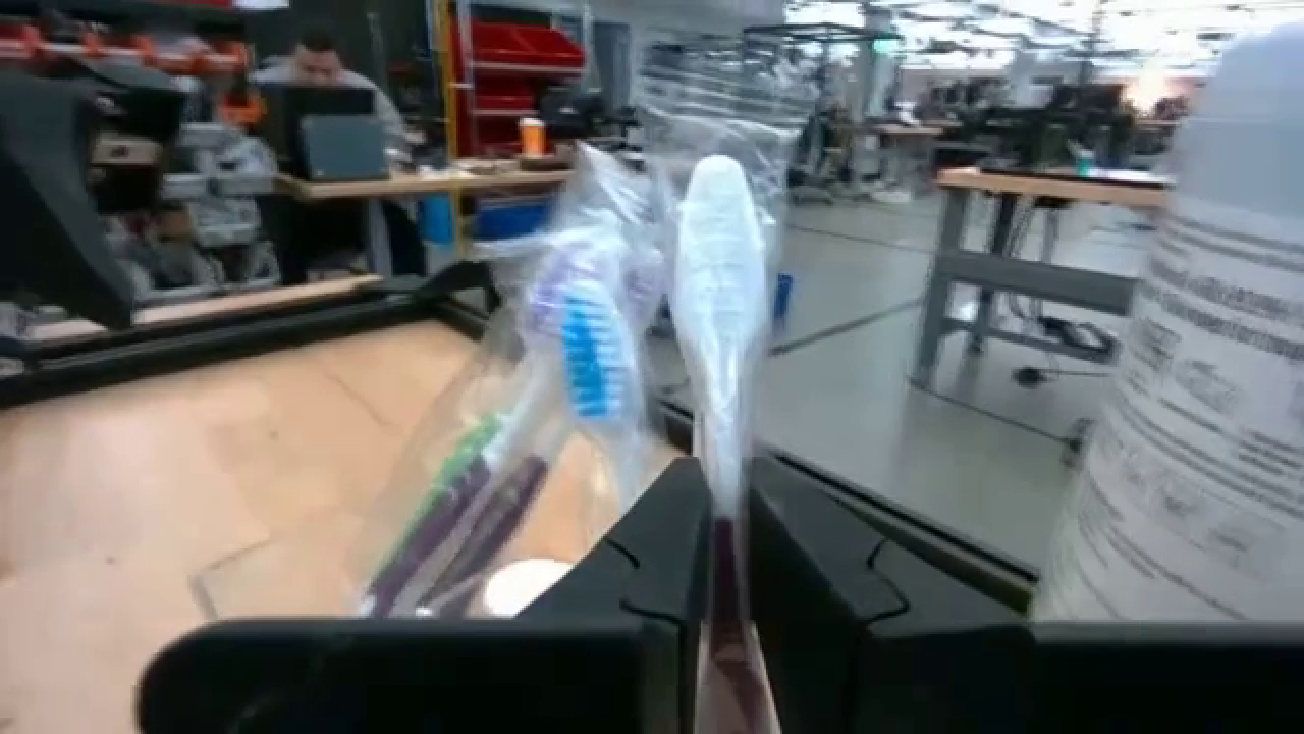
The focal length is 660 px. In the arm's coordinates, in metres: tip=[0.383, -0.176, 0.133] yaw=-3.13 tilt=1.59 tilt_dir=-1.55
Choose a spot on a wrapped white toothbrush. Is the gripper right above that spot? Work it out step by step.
Wrapped white toothbrush: at (718, 266)
Spot straight below the gripper: (718, 481)
Offset right in the picture ~ 0.000 m
Offset up in the picture ~ 0.017 m
Picture right, in the arm's axes = (cos(yaw), sin(yaw)) = (cos(-3.13), sin(-3.13)) = (-1.000, -0.012)
Picture up, in the arm's axes = (-sin(yaw), cos(yaw)) = (0.012, -1.000)
Move = offset right * picture right + offset up * picture up = 0.000 * (-1.000, -0.012) + 0.017 * (0.012, -1.000) = (0.000, -0.017) m
Target = tip + move = (0.383, -0.176) + (0.000, -0.017) = (0.383, -0.193) m
Distance to move = sqrt(0.000**2 + (-0.017)**2) = 0.017 m
Lined up (within 0.02 m)? 0.017 < 0.02, so yes
